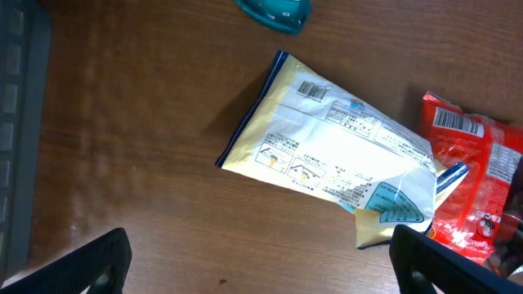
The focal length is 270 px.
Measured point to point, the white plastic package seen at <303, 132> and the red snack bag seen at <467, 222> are 17.6 cm apart.
